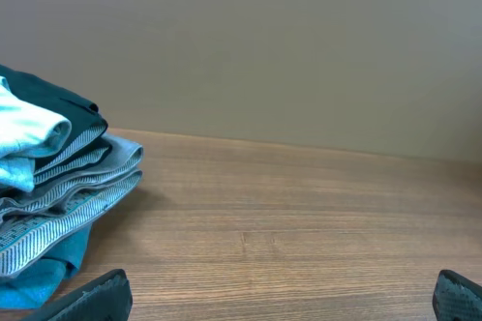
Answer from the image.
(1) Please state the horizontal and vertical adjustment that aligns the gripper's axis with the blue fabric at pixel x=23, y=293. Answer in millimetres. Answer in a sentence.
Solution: The in-plane displacement from the gripper axis to the blue fabric at pixel x=23, y=293 amounts to 201 mm left and 116 mm down.
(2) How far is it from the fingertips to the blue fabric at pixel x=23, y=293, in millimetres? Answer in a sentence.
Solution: The gap between the jaw tips and the blue fabric at pixel x=23, y=293 is about 254 mm.
